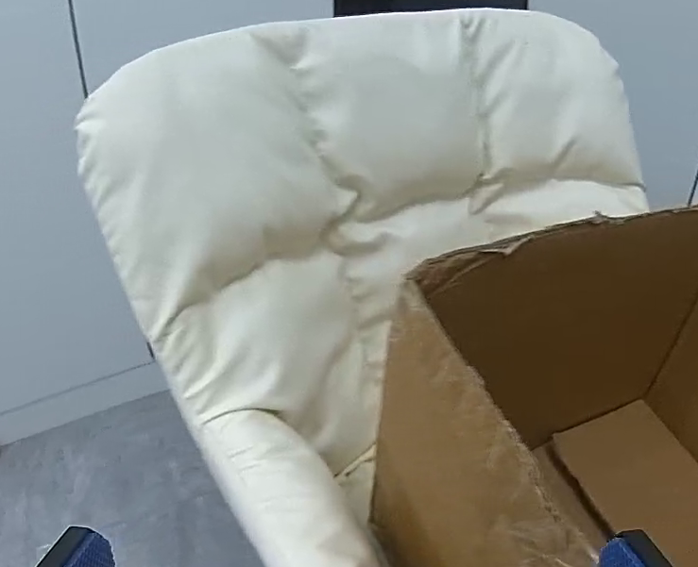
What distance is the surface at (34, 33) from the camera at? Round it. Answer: about 0.65 metres
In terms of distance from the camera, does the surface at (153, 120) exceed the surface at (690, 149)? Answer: no
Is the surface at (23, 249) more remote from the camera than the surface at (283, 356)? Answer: yes
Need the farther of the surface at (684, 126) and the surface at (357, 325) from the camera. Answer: the surface at (684, 126)
